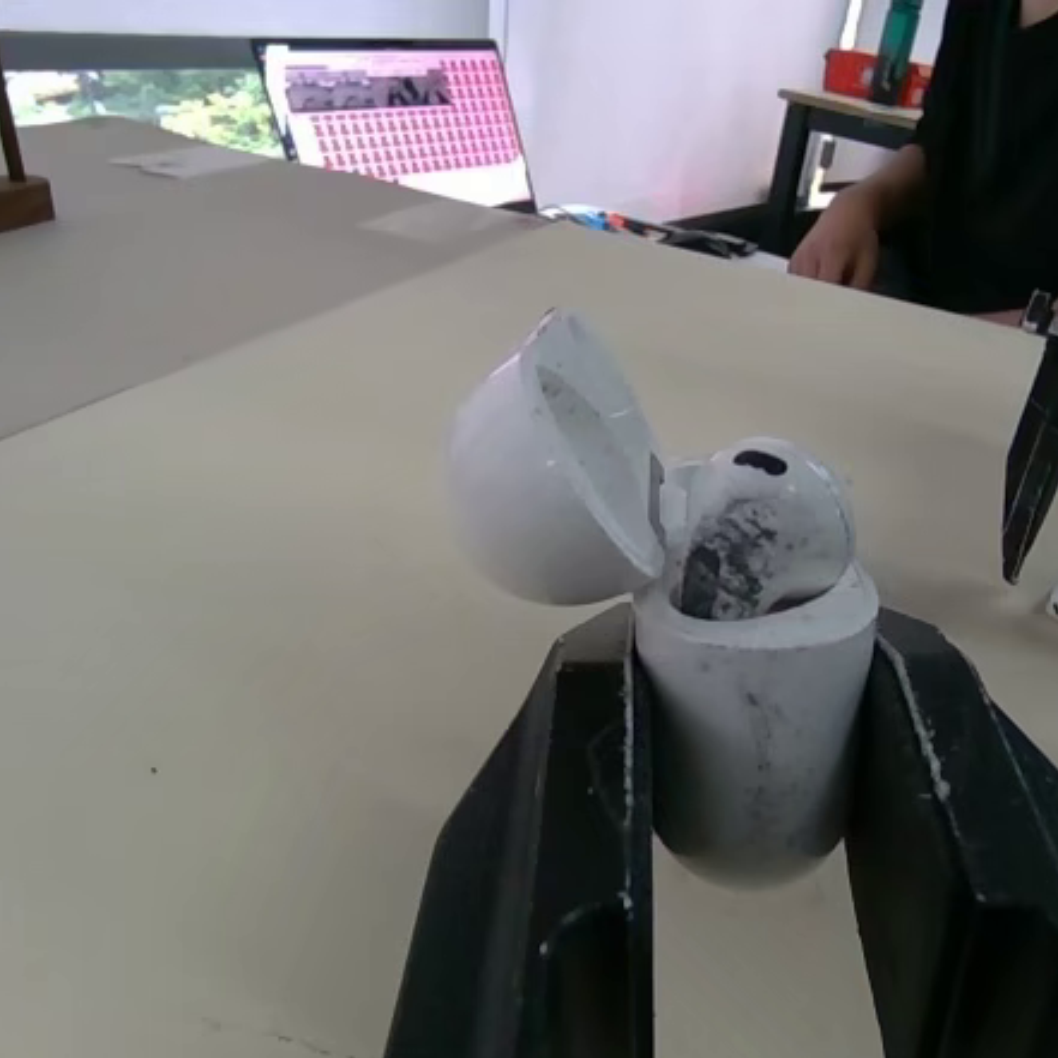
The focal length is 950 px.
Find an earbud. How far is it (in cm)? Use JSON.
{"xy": [771, 526], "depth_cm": 7.5}
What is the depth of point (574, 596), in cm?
7.5
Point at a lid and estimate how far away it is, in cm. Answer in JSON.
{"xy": [552, 445], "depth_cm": 6.6}
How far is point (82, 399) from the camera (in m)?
0.307
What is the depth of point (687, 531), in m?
0.074
